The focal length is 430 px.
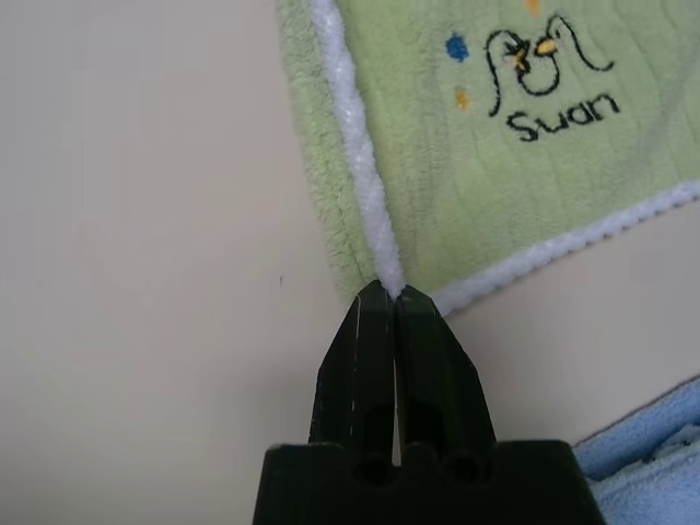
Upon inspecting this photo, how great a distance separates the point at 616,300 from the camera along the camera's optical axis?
186mm

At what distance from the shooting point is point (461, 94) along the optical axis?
154mm

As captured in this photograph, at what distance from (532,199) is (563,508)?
12.1cm

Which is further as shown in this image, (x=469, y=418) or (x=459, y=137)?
(x=459, y=137)

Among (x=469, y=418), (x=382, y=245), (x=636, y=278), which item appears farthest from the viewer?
(x=636, y=278)

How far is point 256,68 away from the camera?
15.8 cm

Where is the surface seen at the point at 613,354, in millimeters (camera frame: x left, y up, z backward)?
(-117, -40, -187)

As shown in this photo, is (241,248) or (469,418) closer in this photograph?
(469,418)

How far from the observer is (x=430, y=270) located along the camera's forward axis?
15.3 cm

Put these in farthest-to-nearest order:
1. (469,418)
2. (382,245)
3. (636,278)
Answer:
(636,278) → (382,245) → (469,418)

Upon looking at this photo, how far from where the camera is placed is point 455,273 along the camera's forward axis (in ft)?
0.509

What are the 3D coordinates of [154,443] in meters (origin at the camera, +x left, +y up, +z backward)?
(0.069, -0.066, -0.157)

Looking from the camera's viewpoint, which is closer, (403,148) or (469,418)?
(469,418)

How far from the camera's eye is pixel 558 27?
158mm

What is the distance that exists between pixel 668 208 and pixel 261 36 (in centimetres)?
18.3

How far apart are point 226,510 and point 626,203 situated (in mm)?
191

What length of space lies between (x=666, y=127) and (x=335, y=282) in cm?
14.1

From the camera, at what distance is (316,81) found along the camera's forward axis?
14.6 centimetres

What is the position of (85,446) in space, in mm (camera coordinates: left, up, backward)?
(92, -65, -153)

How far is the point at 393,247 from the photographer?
0.135 m

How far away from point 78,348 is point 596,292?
0.673 ft

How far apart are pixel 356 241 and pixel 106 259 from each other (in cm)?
8.8

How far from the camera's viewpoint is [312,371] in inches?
6.51
